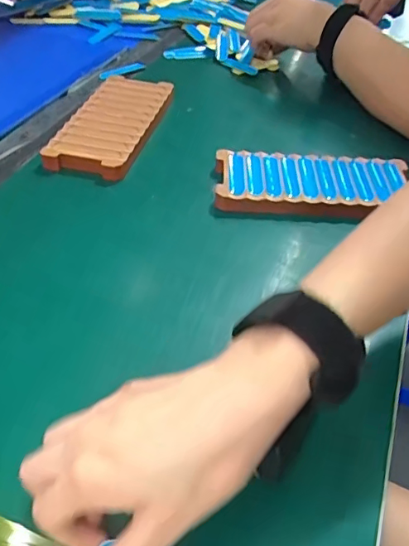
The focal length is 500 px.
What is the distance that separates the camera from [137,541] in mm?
192

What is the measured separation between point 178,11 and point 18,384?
63.3 cm

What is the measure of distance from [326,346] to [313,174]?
297 mm

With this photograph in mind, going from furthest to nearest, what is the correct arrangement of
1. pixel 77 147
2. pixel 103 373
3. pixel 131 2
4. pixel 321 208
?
pixel 131 2 → pixel 77 147 → pixel 321 208 → pixel 103 373

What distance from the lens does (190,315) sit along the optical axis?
346 millimetres

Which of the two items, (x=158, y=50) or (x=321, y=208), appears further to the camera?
(x=158, y=50)

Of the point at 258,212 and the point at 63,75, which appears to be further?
the point at 63,75

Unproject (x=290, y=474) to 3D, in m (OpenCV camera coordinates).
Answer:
(0.042, 0.099, 0.241)

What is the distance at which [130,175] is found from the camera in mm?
455

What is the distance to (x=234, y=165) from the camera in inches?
18.07

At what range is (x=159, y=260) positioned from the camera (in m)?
0.386

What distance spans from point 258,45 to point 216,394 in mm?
557

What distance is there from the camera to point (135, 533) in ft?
0.635

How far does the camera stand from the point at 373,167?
466 millimetres

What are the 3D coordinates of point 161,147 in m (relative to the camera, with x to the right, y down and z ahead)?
(-0.041, -0.119, 0.489)

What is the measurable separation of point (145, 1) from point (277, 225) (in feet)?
1.740

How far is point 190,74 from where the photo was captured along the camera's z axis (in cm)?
62.0

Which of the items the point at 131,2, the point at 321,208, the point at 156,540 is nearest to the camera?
the point at 156,540

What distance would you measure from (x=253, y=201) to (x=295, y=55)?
0.916ft

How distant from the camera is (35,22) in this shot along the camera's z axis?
73.3 cm

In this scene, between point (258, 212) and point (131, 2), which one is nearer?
point (258, 212)

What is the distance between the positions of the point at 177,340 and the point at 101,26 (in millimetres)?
575

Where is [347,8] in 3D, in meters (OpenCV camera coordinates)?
(0.159, -0.292, 0.562)
